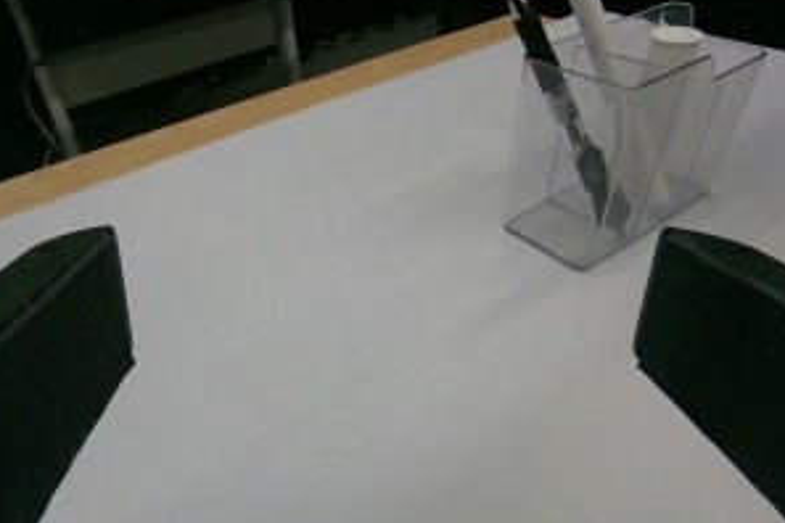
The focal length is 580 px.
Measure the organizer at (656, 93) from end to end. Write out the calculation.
Real size ≈ 16.3 cm
Edge pixels: (556, 256), (672, 4)
Size in pixels = √((672 - 556)² + (256 - 4)²) = 277 px
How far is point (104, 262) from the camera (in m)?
0.085
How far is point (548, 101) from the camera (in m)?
0.276
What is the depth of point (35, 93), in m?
1.655
